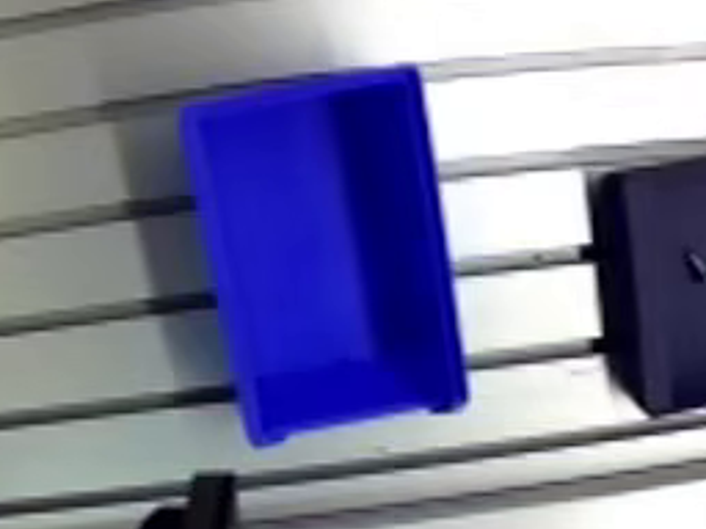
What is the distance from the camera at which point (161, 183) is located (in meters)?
0.514

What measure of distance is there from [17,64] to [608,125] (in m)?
0.295

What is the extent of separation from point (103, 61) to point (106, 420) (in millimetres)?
183

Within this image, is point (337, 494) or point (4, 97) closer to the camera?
point (4, 97)

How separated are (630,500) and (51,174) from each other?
0.351m

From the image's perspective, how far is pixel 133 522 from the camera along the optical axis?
547 millimetres

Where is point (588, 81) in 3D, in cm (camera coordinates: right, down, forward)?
(11.8, -9.3, 52.0)

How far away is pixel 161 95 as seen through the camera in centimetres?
50.5

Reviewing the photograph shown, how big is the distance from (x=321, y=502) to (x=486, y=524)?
3.53 inches

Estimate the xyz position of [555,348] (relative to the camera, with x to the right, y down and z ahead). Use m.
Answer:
(0.107, 0.043, 0.552)

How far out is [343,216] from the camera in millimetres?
522

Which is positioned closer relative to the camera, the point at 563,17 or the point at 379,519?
the point at 563,17

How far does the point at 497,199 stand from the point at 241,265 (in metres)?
0.132

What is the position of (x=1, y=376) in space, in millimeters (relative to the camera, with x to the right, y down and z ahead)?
(-182, 56, 525)

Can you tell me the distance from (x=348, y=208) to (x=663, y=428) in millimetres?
212

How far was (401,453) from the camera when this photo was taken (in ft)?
1.814

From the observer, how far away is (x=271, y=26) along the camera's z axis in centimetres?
50.3

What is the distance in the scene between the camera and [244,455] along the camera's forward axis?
545 mm

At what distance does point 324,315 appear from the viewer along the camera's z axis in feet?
1.741

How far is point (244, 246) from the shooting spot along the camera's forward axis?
20.46 inches
